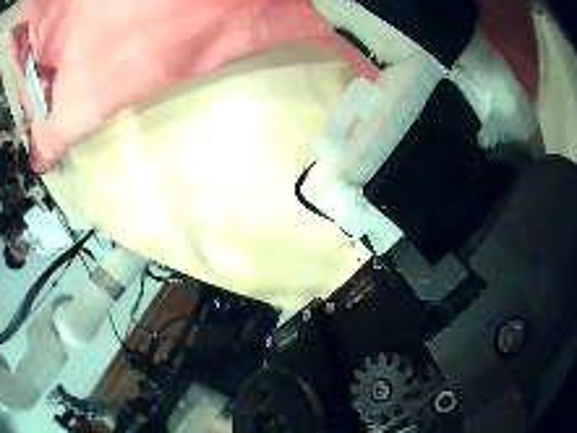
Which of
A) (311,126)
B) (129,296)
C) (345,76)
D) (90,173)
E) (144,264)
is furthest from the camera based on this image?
(129,296)

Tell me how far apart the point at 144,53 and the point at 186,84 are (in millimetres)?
49

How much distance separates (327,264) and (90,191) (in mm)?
435

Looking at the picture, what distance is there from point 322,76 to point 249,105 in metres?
0.050

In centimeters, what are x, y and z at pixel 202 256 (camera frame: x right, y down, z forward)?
(-12.6, 6.3, 27.3)

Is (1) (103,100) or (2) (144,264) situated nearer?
(1) (103,100)

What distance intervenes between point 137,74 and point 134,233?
30.3 cm

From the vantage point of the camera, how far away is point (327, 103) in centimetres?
10.7

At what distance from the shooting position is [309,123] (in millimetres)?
118

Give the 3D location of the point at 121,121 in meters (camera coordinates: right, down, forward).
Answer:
(-0.166, -0.097, 0.139)

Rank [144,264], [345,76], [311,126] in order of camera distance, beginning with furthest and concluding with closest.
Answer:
[144,264] > [311,126] > [345,76]

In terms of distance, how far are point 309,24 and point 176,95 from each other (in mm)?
108

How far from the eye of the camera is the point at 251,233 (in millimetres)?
205

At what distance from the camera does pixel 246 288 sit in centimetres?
30.3

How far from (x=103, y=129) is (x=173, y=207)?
133 mm

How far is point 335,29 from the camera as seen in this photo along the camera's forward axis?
0.248ft

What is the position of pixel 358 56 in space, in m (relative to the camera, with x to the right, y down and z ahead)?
(0.040, -0.079, 0.080)

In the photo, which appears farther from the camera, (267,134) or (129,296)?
(129,296)

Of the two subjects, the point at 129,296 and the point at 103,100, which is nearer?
the point at 103,100

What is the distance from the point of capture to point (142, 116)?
133 millimetres

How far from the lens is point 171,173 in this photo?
0.571ft

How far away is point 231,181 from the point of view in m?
0.163

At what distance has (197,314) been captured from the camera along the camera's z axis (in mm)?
395
